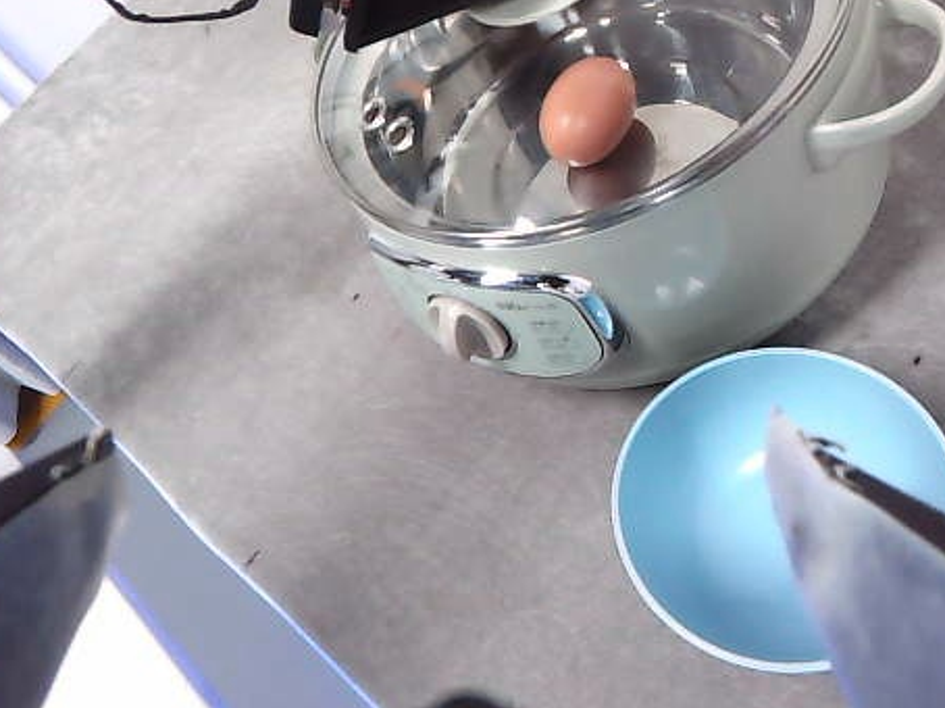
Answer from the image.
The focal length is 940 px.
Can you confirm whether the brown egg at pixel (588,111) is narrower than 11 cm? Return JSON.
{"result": true}
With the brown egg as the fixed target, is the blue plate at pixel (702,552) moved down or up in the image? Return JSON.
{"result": "up"}
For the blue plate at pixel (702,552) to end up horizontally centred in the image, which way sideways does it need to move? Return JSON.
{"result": "left"}
